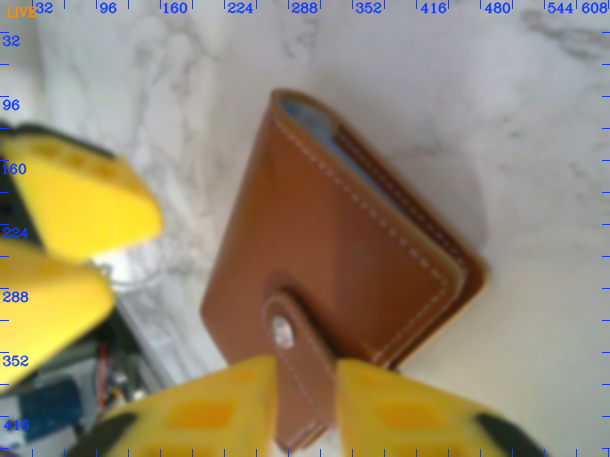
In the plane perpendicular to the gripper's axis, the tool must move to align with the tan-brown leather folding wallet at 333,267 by 0.006 m right and 0.024 m up.
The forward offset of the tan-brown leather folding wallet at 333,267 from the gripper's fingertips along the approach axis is 0.012 m.
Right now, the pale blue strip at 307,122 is 0.066 m from the gripper tips.
